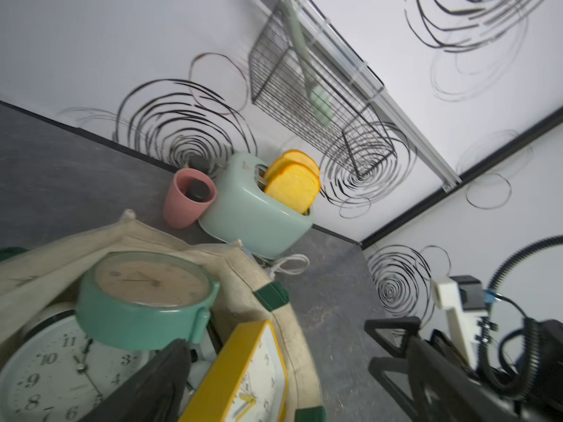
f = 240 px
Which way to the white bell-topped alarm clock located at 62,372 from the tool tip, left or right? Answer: Pretty sure it's left.
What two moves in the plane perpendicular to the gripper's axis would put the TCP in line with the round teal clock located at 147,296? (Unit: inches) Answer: Shift 5.6 inches left and 3.0 inches down.
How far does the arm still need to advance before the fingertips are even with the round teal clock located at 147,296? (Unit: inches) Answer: Around 4.0 inches forward.
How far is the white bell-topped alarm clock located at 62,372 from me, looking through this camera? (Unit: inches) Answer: It's 8.2 inches away.
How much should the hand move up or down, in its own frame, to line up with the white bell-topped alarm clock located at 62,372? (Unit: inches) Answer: Moving 4.9 inches down aligns it.
